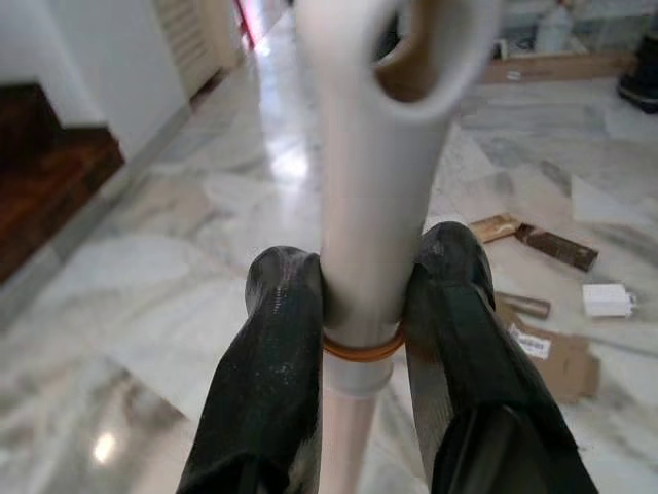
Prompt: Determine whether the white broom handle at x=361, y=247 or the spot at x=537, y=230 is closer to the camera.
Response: the white broom handle at x=361, y=247

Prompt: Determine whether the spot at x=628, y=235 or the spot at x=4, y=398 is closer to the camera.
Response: the spot at x=4, y=398

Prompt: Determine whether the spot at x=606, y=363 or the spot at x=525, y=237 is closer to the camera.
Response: the spot at x=606, y=363

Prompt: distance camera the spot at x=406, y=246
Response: approx. 8.3 centimetres

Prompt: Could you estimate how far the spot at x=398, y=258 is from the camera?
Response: approx. 8.4 centimetres

